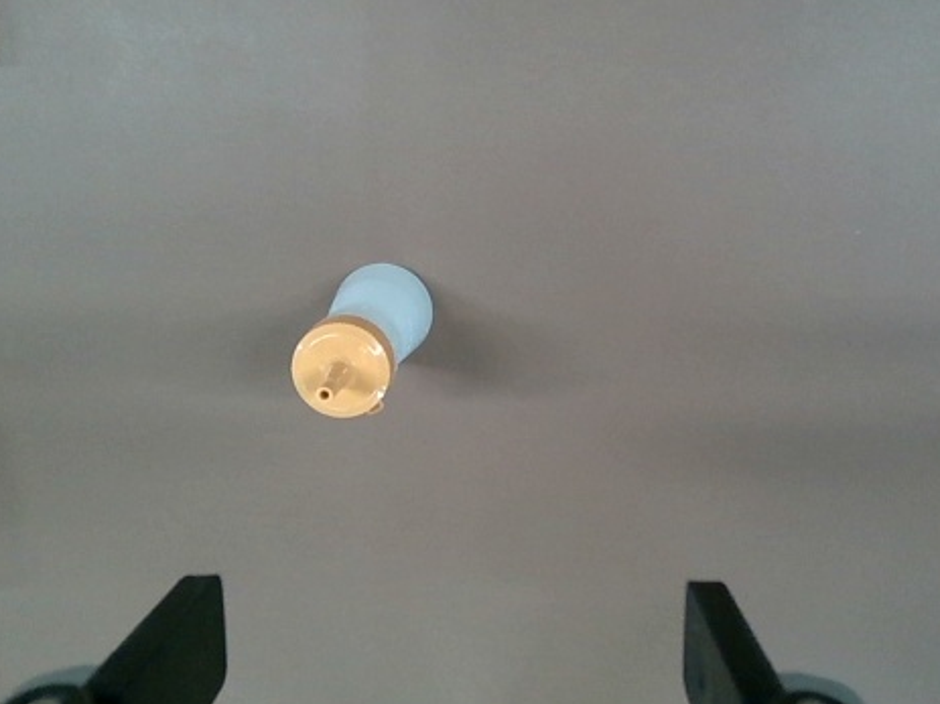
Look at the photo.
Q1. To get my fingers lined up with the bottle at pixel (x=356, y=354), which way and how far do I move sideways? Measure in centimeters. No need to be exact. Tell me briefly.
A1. Maybe 7 cm left.

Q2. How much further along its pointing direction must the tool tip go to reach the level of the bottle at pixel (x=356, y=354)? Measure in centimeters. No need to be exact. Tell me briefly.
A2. Still 25 cm.

